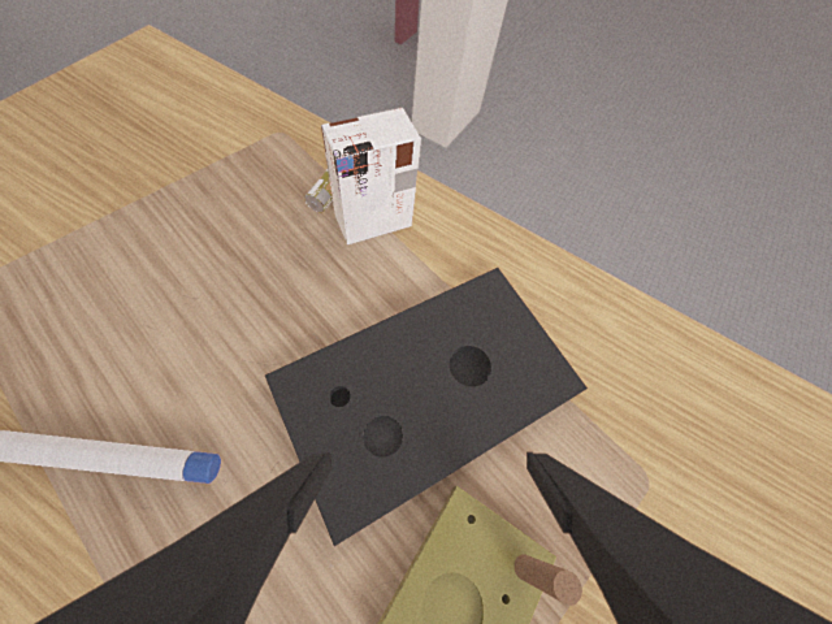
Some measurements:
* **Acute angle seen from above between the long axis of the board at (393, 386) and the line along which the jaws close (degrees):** 29
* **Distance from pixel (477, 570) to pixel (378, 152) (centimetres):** 24.5
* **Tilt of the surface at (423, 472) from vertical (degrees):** 90
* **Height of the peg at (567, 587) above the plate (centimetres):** 5.3
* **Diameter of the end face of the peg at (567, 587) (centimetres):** 1.2
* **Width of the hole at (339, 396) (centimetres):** 1.3
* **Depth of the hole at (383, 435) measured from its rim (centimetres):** 0.4
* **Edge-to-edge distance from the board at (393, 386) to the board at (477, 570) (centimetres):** 0.7
